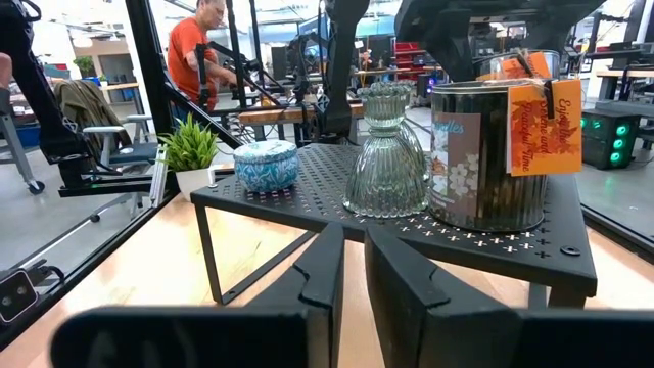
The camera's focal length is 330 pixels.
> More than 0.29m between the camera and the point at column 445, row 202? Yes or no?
no
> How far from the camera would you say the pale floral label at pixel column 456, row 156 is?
0.206m
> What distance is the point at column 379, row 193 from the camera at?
0.236m
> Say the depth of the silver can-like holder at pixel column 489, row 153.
0.195m
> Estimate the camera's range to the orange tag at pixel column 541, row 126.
0.180m
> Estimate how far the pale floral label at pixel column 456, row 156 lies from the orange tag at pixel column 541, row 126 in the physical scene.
0.047m
